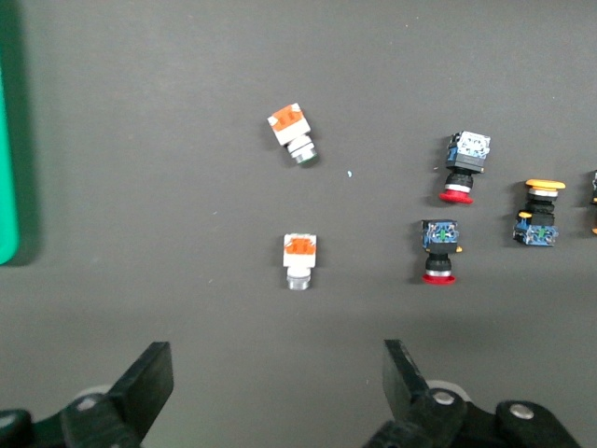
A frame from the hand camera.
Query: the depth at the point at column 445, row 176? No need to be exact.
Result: About 43cm
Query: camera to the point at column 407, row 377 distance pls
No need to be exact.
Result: About 12cm
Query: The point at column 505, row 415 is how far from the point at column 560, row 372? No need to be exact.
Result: About 50cm
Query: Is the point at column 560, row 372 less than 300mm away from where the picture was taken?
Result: No
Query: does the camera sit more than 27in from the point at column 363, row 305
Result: No
